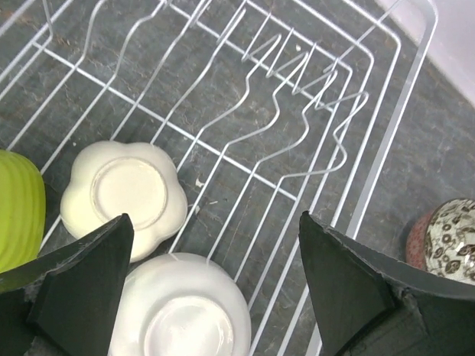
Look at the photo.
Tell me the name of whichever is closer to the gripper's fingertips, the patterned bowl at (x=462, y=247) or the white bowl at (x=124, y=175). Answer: The white bowl.
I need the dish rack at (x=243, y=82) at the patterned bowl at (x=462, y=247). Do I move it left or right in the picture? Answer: Right.
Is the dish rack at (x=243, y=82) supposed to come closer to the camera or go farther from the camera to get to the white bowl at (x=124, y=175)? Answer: Closer.
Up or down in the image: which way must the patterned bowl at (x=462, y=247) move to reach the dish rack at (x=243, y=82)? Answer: Up.
